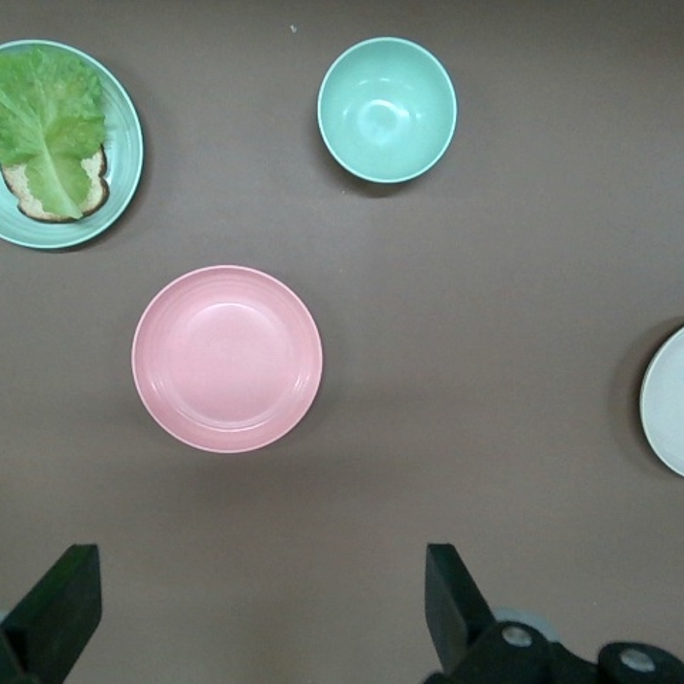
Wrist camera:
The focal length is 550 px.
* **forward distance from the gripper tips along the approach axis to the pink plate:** 43.7 centimeters
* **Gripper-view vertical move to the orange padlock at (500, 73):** not in view
